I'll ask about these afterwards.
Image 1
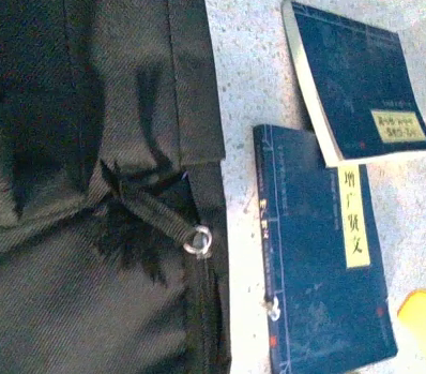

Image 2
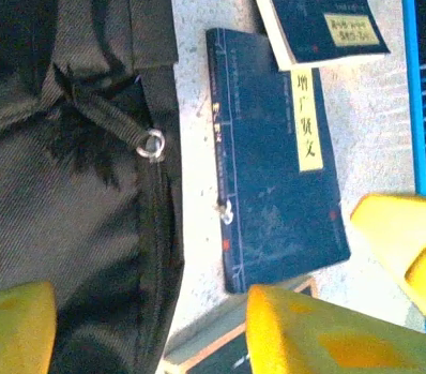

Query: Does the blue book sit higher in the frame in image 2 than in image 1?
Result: yes
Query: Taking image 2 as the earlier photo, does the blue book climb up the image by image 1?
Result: no
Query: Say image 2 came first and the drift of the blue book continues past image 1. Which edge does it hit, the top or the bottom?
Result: the bottom
